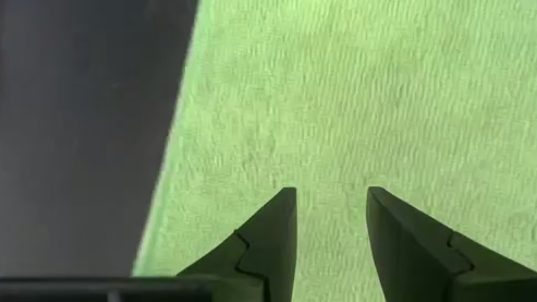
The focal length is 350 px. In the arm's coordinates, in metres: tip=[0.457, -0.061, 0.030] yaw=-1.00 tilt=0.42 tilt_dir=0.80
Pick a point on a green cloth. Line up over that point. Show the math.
Green cloth: pixel (423, 70)
Going straight down, the gripper lands at: (335, 196)
Error right in the picture ≈ 0.035 m
Error up in the picture ≈ 0.050 m
Picture right, in the arm's axes = (cos(yaw), sin(yaw)) = (cos(-1.00), sin(-1.00)) = (0.540, -0.841)
Picture up, in the arm's axes = (-sin(yaw), cos(yaw)) = (0.841, 0.540)
Move = error right * picture right + error up * picture up = 0.035 * (0.540, -0.841) + 0.050 * (0.841, 0.540) = (0.061, -0.002) m
New position = tip + move = (0.457, -0.061) + (0.061, -0.002) = (0.518, -0.063) m
Distance to move = sqrt(0.061^2 + (-0.002)^2) = 0.061 m
Lined up before moving (within 0.02 m)? 0.061 >= 0.02, so no
